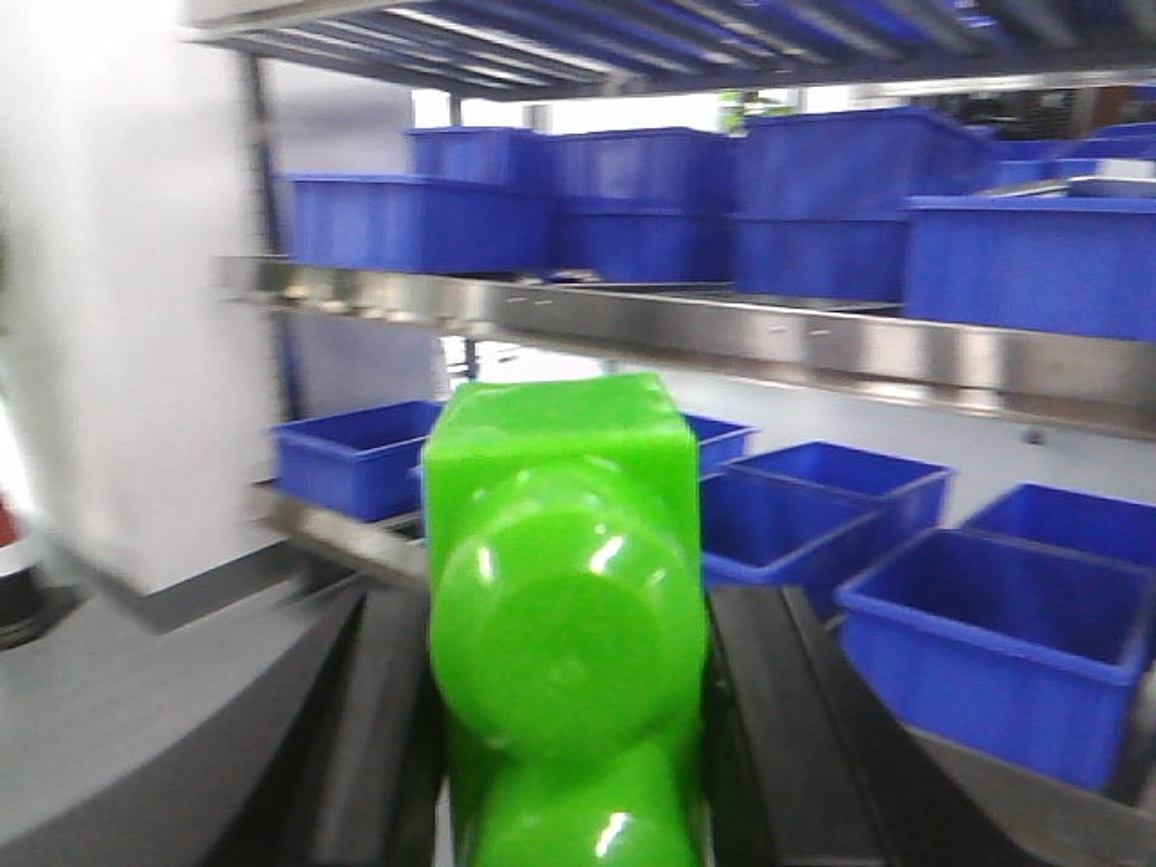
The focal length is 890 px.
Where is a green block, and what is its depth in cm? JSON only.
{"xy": [562, 613], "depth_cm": 9.1}
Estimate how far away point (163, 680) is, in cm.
206.4
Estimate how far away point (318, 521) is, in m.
1.98
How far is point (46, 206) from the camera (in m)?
1.96
